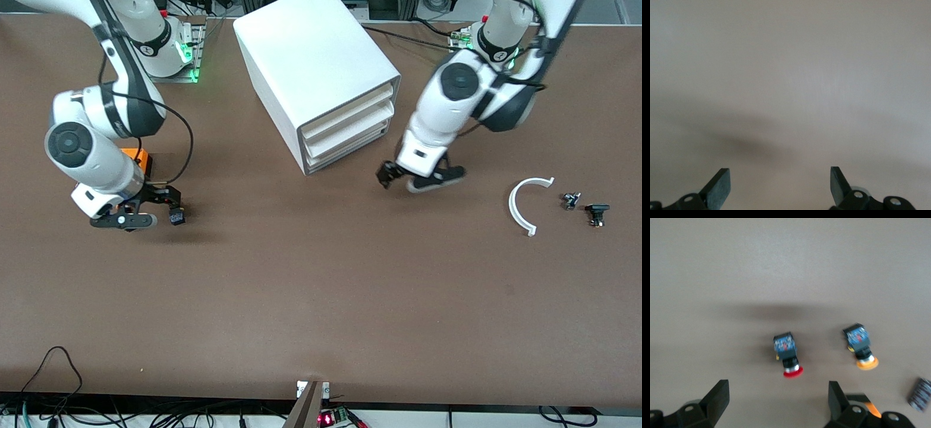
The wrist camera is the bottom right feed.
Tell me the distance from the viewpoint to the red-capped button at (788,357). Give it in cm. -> 30.1 centimetres
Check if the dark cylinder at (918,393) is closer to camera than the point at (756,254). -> No
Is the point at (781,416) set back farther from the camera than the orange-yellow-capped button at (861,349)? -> Yes
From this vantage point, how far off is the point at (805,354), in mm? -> 332 millimetres
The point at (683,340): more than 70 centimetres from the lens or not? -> No
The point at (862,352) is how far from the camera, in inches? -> 12.1 inches
